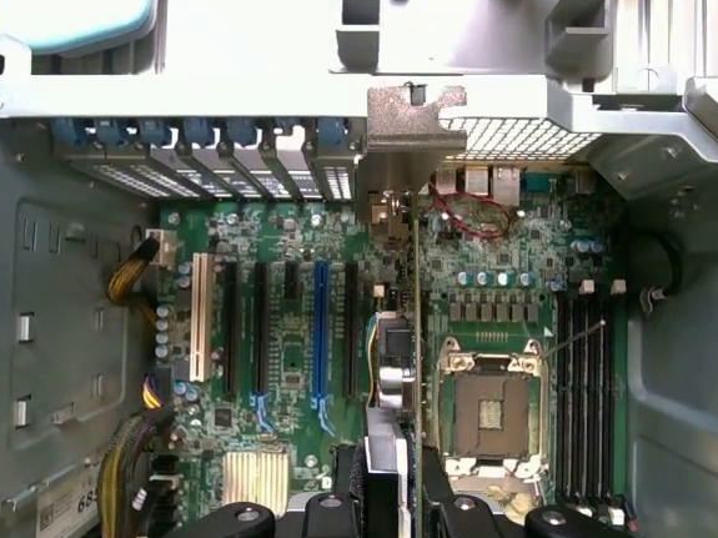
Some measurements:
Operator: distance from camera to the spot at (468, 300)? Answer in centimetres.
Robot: Maybe 33.7 cm.
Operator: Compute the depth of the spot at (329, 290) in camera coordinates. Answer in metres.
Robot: Roughly 0.339 m.
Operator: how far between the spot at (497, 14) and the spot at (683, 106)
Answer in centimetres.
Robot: Looks like 19.9 cm.
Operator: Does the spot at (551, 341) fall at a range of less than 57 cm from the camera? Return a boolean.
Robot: true
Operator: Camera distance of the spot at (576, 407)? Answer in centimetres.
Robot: I'd say 32.8 cm.
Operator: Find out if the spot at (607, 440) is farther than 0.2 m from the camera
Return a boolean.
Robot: true
